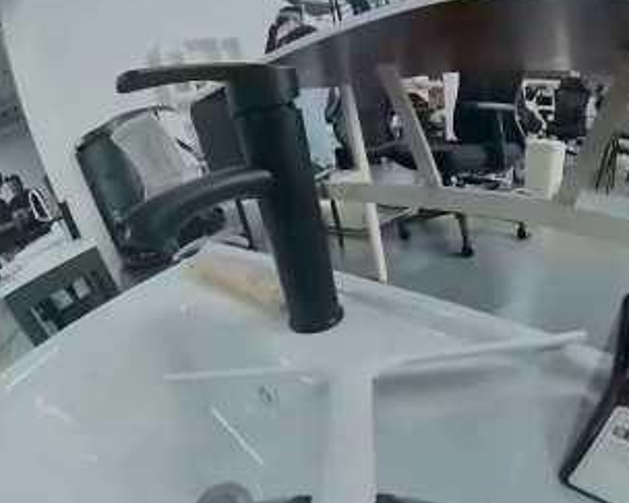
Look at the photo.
**Question:** Give a pixel on a black faucet, and its distance along the optical axis in inches.
**Answer:** <286, 214>, 7.8 in

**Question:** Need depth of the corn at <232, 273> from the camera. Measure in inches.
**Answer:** Not visible

**Question:** The spot at pixel <495, 477> and the spot at pixel <412, 319>: which of them is farther from the lens?
**Answer:** The spot at pixel <412, 319>

**Question:** Distance of the spot at pixel <216, 197> from camera < 16 in? (yes/no)
**Answer:** Yes

**Question:** Is the white sink at <77, 423> more distant from the camera than 4 in? (yes/no)
**Answer:** Yes

